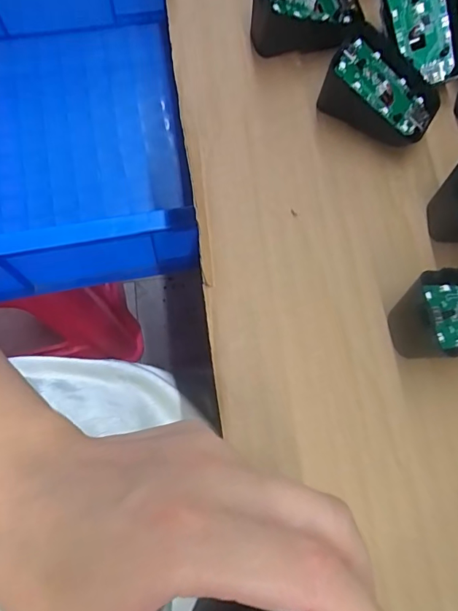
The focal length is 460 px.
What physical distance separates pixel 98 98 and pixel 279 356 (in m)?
0.52

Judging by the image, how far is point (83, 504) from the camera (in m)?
0.14

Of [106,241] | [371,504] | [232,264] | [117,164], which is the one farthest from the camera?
[117,164]

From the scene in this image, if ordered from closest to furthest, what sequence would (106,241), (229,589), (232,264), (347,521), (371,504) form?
(229,589)
(347,521)
(371,504)
(232,264)
(106,241)

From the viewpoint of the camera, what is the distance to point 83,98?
61.2 centimetres

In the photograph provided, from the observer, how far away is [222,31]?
12.16 inches

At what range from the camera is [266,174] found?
0.925ft

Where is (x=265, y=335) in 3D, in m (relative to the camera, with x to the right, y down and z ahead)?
(0.019, 0.016, 0.247)

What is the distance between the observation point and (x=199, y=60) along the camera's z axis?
0.30m

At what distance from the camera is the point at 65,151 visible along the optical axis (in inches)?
23.25

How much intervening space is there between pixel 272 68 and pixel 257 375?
0.668ft

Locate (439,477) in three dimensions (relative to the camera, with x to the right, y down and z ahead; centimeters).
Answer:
(10.7, 8.7, 23.3)

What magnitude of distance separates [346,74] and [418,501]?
0.23 meters

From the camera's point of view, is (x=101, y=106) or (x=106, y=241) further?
(x=101, y=106)

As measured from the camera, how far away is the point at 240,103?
29.2 cm

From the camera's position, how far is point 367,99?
26.6cm

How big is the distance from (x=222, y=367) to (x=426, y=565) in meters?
0.14

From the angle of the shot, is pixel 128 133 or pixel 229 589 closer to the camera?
pixel 229 589

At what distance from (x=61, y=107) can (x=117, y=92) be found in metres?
0.08

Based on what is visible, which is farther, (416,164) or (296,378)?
(416,164)

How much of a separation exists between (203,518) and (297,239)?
178 millimetres

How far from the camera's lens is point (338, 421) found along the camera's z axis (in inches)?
9.29

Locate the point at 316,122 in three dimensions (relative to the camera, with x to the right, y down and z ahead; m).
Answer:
(0.056, -0.117, 0.294)
